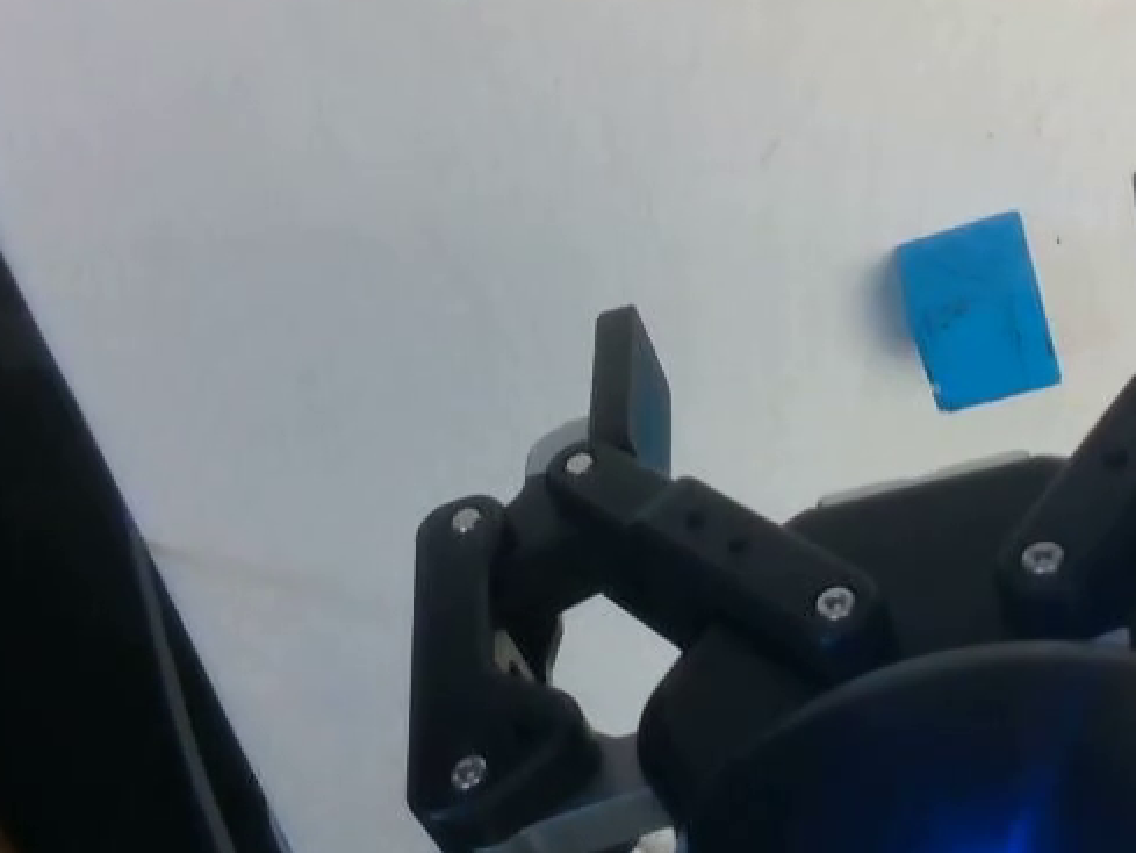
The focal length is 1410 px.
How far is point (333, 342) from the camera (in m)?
0.592
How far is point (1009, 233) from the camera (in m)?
0.543
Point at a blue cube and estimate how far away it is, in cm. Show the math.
Pixel: (976, 310)
Endpoints: (952, 229), (998, 399)
Size in pixels = sqrt((998 - 952)^2 + (399 - 229)^2) = 176 px
True size: about 6.9 cm
Depth = focal length * true size / size in pixels = 1410 * 6.9 / 176 = 55.3 cm
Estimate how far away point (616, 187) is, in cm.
54.0
